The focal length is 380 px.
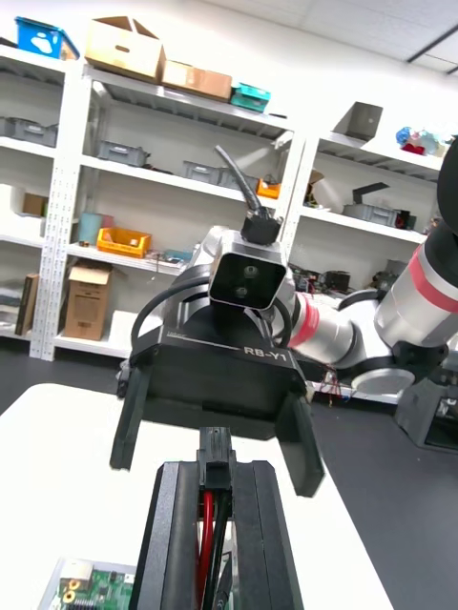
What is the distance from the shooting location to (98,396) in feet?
3.104

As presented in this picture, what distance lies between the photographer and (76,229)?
2507mm

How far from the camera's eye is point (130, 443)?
0.210m

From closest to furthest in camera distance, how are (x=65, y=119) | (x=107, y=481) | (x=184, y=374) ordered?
(x=184, y=374) < (x=107, y=481) < (x=65, y=119)

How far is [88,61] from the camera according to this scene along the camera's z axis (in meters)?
2.011

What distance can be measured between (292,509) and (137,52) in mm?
2228

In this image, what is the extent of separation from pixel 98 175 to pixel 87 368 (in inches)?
52.02

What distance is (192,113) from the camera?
2347 mm

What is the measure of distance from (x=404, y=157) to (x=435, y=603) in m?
2.372

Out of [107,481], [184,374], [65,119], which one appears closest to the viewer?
[184,374]

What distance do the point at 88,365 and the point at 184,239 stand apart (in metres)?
1.108

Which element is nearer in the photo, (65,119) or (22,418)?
(22,418)

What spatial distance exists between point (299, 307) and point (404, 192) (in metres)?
2.931

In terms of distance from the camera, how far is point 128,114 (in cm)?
246.8

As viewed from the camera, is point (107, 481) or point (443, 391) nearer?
point (107, 481)

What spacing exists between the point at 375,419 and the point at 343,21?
2695mm

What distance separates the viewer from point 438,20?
221.8 cm

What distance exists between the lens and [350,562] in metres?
0.609

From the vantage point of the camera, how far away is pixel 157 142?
2534mm

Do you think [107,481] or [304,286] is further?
[304,286]

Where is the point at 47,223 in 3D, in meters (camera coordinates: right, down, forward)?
(-1.076, -0.484, 2.243)

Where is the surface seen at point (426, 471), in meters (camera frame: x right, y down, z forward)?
(1.167, 0.977, 2.151)

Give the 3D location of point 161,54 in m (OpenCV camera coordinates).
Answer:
(-0.348, -1.353, 2.009)
